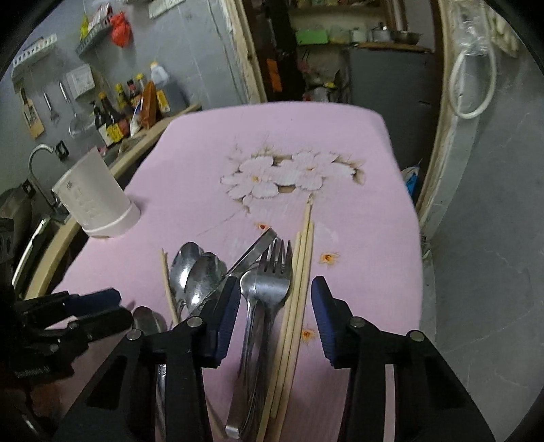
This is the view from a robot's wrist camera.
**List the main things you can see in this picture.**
Pink tablecloth, spoons, wooden sticks, white holder, bottles, black gripper fingers

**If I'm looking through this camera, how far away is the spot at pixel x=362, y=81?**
~73.0 centimeters

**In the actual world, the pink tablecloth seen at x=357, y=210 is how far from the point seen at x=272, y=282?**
~11.0 centimeters

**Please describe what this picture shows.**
A kitchen table with a pink floral cloth holds metal spoons, other utensils and thin wooden sticks, with black robot fingers reaching in from the edges of the view.

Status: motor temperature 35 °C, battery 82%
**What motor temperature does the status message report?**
35 °C

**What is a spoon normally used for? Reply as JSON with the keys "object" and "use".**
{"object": "spoon", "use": "eating, stirring or scooping food"}

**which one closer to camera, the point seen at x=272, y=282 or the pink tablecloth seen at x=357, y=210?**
the point seen at x=272, y=282

